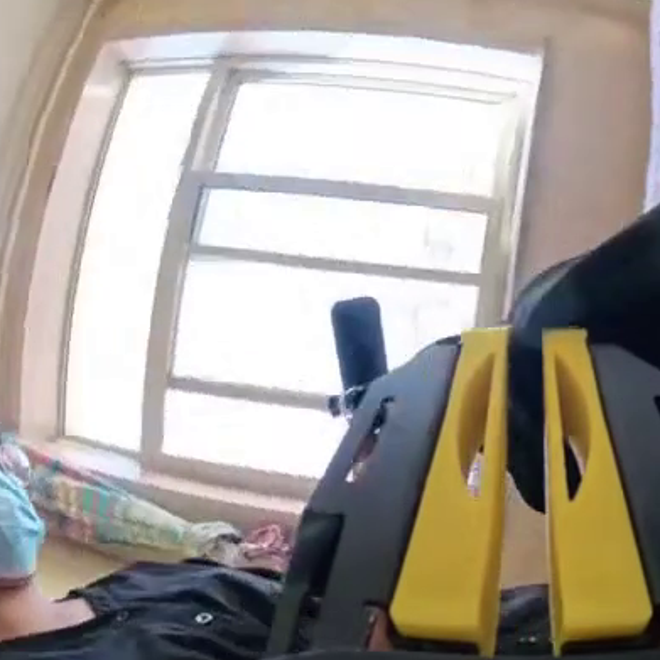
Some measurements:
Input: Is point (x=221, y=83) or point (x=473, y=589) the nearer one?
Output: point (x=473, y=589)
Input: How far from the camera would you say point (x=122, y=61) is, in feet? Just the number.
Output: 6.2
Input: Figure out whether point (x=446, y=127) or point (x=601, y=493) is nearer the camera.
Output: point (x=601, y=493)
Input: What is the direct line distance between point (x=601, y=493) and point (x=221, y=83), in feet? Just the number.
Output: 6.3
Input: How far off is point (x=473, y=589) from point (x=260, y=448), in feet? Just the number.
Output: 5.0
